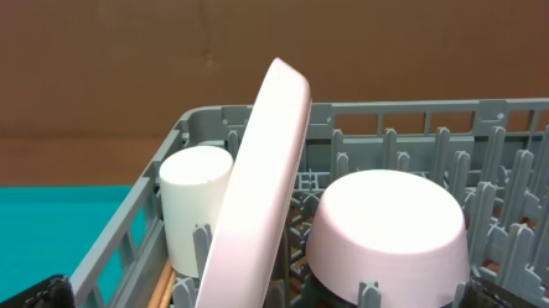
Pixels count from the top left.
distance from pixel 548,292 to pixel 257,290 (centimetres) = 28.7
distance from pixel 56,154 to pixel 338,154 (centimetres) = 43.5
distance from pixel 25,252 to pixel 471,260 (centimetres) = 41.8
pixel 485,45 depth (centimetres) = 55.3
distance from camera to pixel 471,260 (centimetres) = 34.1
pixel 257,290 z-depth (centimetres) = 14.1
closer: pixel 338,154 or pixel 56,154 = pixel 338,154
